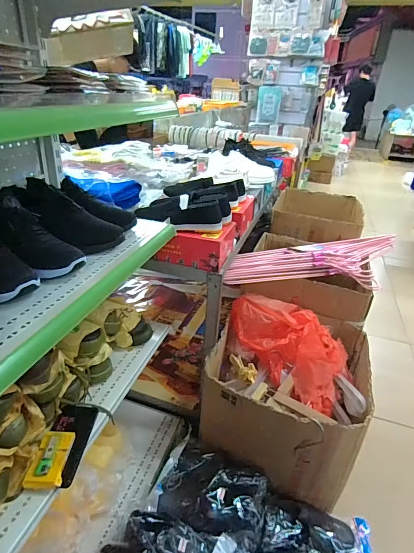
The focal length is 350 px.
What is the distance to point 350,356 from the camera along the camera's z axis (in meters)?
1.161

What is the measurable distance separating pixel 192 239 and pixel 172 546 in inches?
28.54

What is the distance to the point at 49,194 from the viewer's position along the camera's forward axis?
0.684 m

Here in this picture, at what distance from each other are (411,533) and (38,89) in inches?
58.89

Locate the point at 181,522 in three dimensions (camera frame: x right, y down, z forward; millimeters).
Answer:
(-64, 614, 875)

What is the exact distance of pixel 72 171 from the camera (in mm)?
1035

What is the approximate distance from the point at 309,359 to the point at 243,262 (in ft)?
1.206

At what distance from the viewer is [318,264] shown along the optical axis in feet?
3.808

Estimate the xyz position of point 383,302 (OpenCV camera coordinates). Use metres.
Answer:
(1.085, 0.158, 2.157)

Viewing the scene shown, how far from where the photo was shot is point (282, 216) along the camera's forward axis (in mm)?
1476

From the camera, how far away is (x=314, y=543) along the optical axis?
2.875 feet

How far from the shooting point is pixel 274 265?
1.178 m

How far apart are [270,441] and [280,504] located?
17.9 cm

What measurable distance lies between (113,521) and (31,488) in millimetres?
406

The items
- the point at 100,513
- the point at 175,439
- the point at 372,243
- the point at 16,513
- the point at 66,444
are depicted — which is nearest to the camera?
the point at 16,513

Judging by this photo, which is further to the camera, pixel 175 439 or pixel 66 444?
pixel 175 439

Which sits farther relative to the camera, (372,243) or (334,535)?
(372,243)

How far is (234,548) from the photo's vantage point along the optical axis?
2.753 ft

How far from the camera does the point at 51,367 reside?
2.054 feet

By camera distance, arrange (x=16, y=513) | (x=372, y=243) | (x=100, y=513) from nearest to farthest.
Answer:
(x=16, y=513) → (x=100, y=513) → (x=372, y=243)

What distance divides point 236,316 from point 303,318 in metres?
0.210

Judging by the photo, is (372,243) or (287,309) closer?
(287,309)

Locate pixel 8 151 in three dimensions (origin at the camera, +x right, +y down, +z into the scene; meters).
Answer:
(-0.452, -0.285, 0.770)
